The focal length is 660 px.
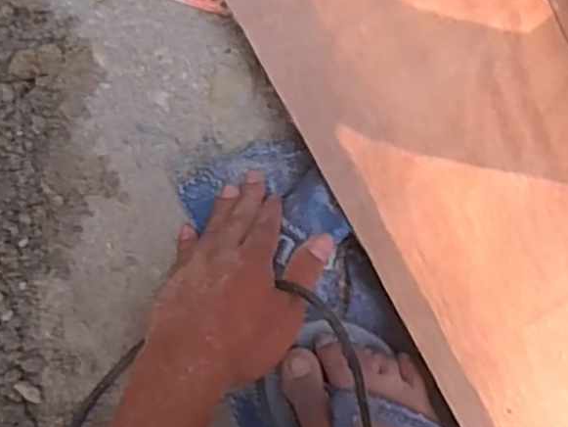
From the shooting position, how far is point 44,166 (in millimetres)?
467

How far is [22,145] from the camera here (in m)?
0.458

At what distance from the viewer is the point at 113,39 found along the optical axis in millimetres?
465

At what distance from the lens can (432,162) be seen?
1.542 ft

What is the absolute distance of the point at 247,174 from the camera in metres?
0.485

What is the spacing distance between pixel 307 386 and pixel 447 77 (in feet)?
0.793

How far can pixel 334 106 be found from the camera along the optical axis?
459mm

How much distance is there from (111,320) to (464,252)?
0.839ft

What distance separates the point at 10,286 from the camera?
1.495 feet

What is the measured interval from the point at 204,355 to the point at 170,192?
6.09 inches

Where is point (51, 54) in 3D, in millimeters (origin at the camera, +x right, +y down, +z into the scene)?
(-167, -114, 457)

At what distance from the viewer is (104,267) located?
1.544 ft

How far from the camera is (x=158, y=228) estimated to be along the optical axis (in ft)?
1.561

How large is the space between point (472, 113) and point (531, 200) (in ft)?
0.251

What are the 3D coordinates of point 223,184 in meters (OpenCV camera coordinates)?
(-0.045, -0.022, 0.479)

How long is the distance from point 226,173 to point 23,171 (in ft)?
0.474

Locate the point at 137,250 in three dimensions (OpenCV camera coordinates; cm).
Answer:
(-10.8, 2.5, 47.6)
